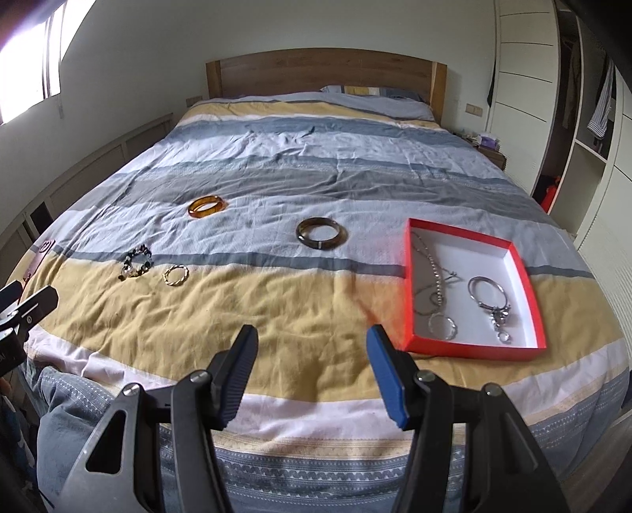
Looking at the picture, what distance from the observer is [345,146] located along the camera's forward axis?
0.745 metres

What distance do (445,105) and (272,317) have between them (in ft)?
6.867

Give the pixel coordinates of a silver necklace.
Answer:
(437, 270)

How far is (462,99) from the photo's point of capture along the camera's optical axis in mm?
1340

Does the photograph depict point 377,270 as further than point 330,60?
No

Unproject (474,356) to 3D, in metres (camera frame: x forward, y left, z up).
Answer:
(0.215, -0.183, -0.102)

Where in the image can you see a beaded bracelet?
[137, 267]

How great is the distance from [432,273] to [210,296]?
0.306 meters

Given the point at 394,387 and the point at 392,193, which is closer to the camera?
the point at 394,387

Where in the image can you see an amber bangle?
(207, 207)

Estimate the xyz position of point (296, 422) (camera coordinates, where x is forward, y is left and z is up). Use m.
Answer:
(0.186, 0.014, -0.142)

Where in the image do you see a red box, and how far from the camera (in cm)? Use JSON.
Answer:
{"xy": [411, 283], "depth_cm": 26.3}

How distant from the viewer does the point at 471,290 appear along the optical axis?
29.6 cm

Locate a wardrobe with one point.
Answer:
[593,118]

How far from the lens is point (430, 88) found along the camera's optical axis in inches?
51.44

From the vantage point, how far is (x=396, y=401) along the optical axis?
0.069 metres

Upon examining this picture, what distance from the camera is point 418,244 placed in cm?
36.0

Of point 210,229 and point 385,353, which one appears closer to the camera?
point 385,353

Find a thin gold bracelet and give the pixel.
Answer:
(177, 274)

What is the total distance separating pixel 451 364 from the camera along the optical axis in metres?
0.221

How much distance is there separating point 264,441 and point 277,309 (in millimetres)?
151

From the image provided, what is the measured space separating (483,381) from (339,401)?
0.165m

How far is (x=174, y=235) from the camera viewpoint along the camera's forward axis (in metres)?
0.391
